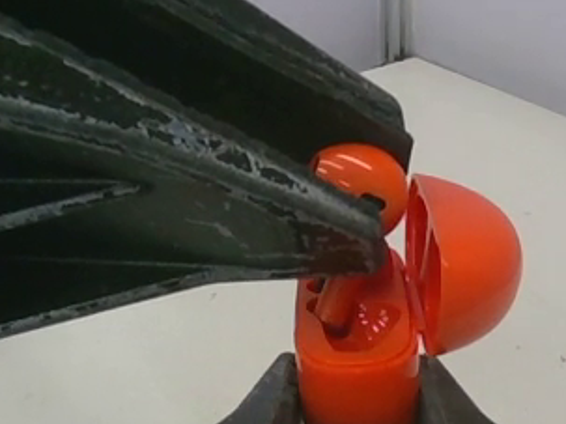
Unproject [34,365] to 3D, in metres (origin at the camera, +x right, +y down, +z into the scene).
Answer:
(-0.153, 0.095, 0.461)

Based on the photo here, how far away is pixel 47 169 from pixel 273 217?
0.098 ft

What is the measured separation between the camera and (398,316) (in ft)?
0.382

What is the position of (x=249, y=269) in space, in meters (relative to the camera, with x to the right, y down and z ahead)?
(-0.005, 0.009, 0.114)

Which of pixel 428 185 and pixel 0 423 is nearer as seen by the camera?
pixel 428 185

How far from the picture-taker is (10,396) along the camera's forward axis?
17.29 inches

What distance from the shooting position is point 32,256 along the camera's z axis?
120 millimetres

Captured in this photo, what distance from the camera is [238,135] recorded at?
0.100 meters

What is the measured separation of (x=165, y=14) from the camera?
0.104 metres

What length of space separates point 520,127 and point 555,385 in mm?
368

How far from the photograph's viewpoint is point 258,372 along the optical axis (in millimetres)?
437

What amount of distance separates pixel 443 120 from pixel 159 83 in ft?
2.160

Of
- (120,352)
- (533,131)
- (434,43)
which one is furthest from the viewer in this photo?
(434,43)

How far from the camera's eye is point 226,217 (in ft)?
0.338

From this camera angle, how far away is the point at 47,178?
0.102 meters

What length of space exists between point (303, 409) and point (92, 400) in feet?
1.108

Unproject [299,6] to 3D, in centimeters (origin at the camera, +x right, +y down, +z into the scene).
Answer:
(2.2, -24.1, 89.0)

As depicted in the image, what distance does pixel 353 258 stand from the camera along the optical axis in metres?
0.108

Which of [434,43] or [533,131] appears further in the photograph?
[434,43]

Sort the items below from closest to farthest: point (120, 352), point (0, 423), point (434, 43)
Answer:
1. point (0, 423)
2. point (120, 352)
3. point (434, 43)

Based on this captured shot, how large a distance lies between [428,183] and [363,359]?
0.034m

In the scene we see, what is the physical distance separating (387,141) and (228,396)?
0.331 metres

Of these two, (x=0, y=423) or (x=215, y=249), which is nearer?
(x=215, y=249)
